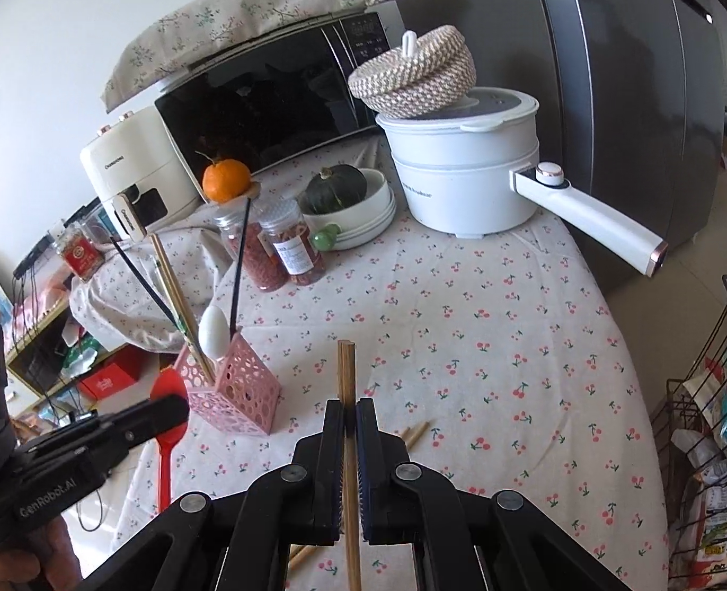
Which is at a greater distance from the camera, pixel x=586, y=179 or pixel x=294, y=472?
Answer:
pixel x=586, y=179
Camera-to-pixel x=314, y=302 range? Roughly is fine. Say it as you would aloud.
Answer:
forty-five centimetres
What depth would a depth sensor at the camera report for pixel x=506, y=226? Roughly is fine. Say it as you would aloud.
Answer:
forty-two centimetres
Looking at this photo, is pixel x=354, y=119 or pixel x=191, y=82 farther from where the picture was taken?
Answer:
pixel x=354, y=119
